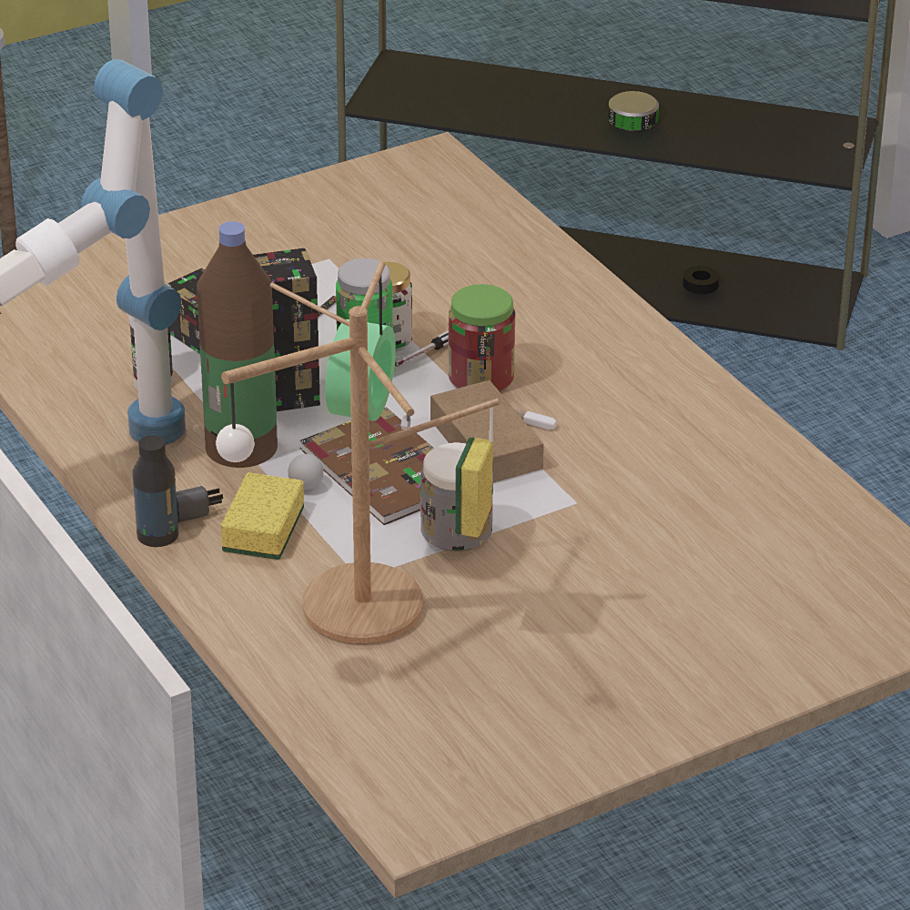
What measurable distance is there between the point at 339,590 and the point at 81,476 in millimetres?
395

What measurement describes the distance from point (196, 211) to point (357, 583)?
902 mm

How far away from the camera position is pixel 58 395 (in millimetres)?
3711

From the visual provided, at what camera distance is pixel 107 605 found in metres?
2.815

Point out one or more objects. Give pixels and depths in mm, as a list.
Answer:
- jar [481,337]: 3658 mm

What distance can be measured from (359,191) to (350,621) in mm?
958

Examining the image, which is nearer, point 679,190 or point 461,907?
point 461,907

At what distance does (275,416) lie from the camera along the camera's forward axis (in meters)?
3.587

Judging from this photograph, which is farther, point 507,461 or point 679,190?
point 679,190

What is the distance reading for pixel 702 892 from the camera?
13.087 ft

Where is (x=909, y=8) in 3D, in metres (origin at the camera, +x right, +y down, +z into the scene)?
(0.774, -0.760, 5.066)

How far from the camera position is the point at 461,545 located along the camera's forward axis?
3.445 m

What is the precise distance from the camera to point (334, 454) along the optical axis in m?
3.590

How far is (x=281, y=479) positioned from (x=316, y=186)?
740mm

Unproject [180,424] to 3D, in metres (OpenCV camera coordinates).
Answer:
(-0.334, -0.037, 3.624)

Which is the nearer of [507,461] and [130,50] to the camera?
[507,461]

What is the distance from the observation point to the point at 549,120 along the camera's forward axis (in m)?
5.042

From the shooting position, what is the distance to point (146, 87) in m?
3.340
